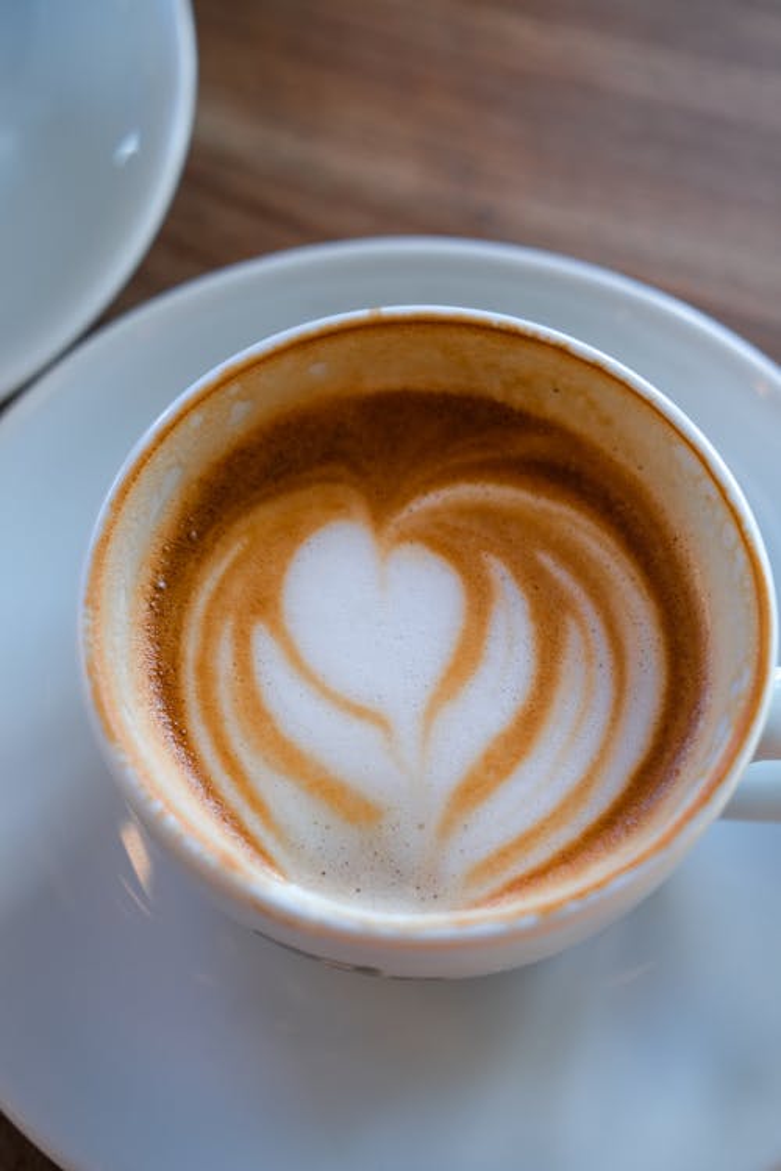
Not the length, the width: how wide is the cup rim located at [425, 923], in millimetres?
88 mm
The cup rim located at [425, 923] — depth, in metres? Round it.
0.26 m
